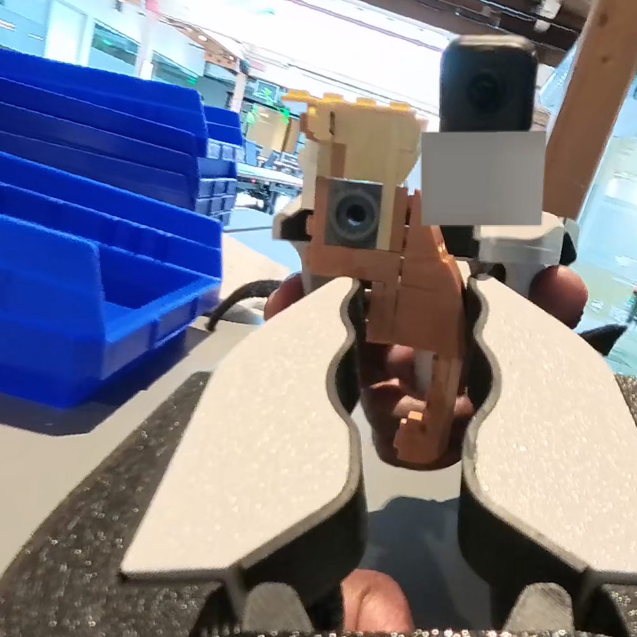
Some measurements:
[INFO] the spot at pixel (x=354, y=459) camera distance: 76 millimeters
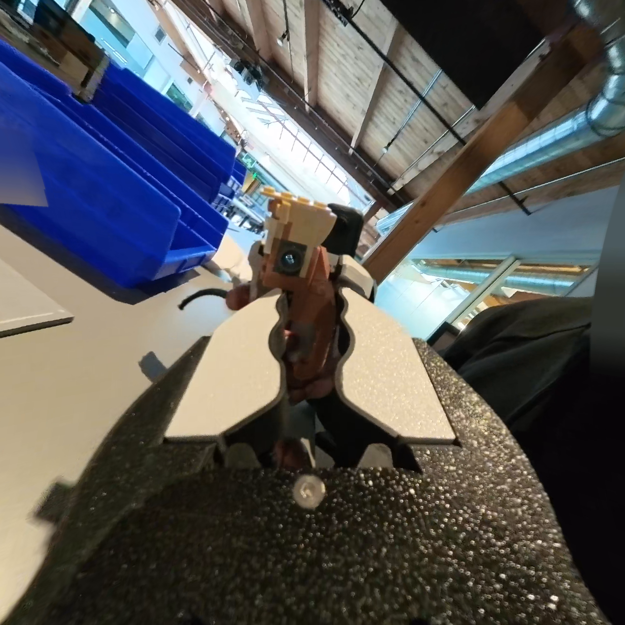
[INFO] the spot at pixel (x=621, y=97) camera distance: 1328 millimeters
